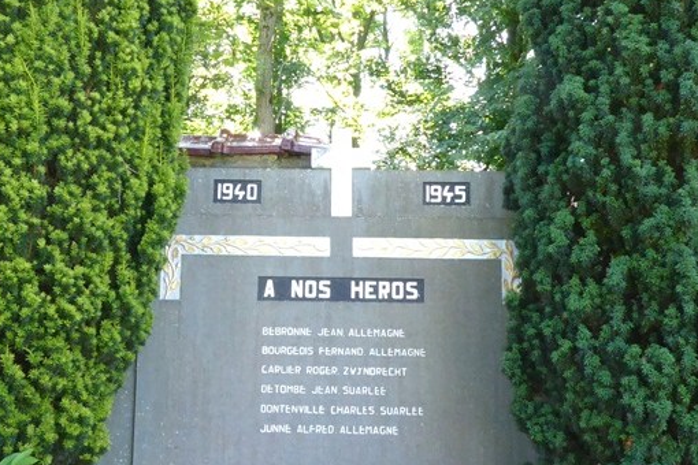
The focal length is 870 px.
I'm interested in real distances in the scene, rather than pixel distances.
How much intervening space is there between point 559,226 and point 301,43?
1476 centimetres

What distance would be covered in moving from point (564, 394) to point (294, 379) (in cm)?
158

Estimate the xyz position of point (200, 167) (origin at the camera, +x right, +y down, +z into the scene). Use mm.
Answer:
(-912, -396, 5314)

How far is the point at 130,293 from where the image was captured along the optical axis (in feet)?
14.3

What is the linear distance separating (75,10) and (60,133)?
2.00 ft

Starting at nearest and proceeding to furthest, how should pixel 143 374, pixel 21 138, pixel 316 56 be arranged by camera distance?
1. pixel 21 138
2. pixel 143 374
3. pixel 316 56

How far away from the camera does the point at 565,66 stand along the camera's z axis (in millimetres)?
4460

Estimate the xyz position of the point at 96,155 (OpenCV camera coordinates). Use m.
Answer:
(-1.23, -0.38, 4.22)

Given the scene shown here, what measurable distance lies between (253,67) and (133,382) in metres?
14.1

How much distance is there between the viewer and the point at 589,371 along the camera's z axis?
164 inches

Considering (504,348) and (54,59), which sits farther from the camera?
(504,348)

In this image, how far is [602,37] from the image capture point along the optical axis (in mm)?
4301

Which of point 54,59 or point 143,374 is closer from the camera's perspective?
point 54,59

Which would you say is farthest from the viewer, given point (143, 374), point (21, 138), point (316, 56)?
point (316, 56)

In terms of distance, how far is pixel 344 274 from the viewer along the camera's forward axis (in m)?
5.17

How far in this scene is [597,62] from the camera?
14.2 ft

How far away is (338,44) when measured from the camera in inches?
768

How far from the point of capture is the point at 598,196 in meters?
4.23

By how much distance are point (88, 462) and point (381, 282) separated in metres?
1.94

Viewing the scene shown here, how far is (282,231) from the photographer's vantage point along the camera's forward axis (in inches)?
204

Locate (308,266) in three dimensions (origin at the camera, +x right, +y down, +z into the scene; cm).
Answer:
(-24, 20, 517)

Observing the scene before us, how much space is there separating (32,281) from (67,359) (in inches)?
16.4

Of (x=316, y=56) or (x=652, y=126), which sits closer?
(x=652, y=126)
